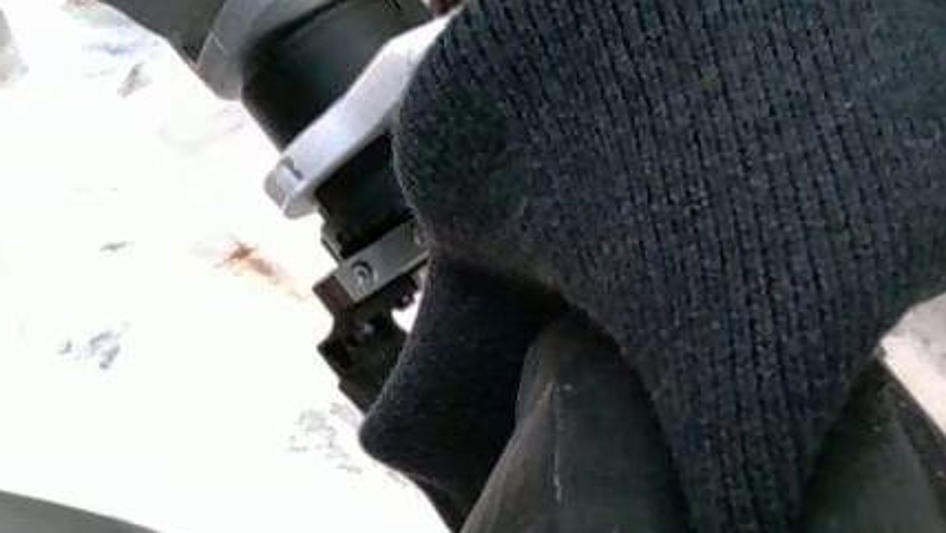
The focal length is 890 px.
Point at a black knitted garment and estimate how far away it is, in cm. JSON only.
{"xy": [734, 129], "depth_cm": 6.3}
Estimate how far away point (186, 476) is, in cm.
100.4
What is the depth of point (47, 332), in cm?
116.1
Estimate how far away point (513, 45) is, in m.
0.07
